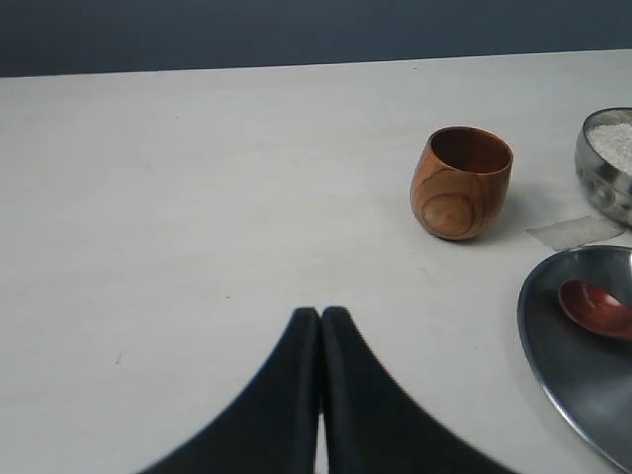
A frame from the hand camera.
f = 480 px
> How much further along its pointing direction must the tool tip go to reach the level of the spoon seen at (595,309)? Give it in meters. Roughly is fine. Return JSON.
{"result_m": 0.21}
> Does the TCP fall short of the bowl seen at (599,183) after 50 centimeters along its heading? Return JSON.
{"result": false}
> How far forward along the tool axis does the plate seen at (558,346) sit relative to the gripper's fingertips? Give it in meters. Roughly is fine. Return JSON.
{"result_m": 0.19}
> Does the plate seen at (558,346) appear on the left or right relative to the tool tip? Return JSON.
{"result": "right"}
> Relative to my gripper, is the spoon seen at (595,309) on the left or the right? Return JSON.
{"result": "right"}
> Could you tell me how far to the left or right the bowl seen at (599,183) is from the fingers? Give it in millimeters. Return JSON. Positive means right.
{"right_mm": 239}
